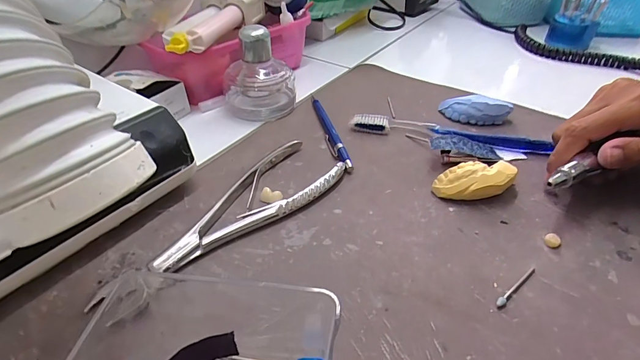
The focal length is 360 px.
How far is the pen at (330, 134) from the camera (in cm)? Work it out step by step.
Edges: (312, 98), (351, 172)
Actual size across the line of sight: about 8.0 cm
Size in pixels = sqrt((351 - 312)^2 + (172 - 98)^2) = 84 px
Depth = focal length * actual size / size in pixels = 360 * 8.0 / 84 = 34.3 cm
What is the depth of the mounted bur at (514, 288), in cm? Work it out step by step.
Edges: (532, 267), (497, 307)
Actual size across the line of sight: about 3.3 cm
Size in pixels = sqrt((532 - 497)^2 + (307 - 267)^2) = 53 px
Depth = focal length * actual size / size in pixels = 360 * 3.3 / 53 = 22.4 cm
